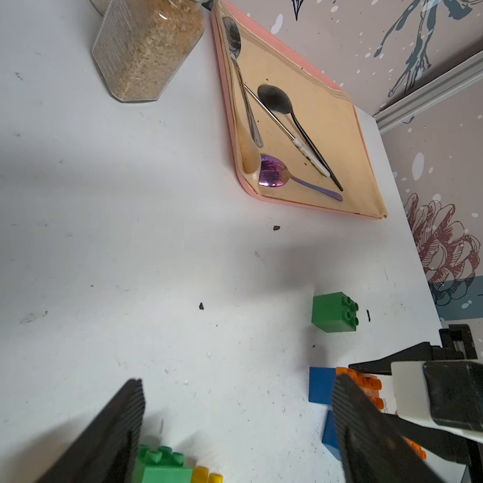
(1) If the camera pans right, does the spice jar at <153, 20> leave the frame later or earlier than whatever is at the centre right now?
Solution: Earlier.
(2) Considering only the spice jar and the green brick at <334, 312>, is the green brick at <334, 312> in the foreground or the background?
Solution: The background.
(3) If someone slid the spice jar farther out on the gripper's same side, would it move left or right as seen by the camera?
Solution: Left.
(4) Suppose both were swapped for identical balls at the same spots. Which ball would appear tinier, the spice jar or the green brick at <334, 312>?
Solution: The green brick.
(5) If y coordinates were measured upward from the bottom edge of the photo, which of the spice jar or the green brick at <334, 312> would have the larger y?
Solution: The spice jar.
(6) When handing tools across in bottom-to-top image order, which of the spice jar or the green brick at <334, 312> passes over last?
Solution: The spice jar.
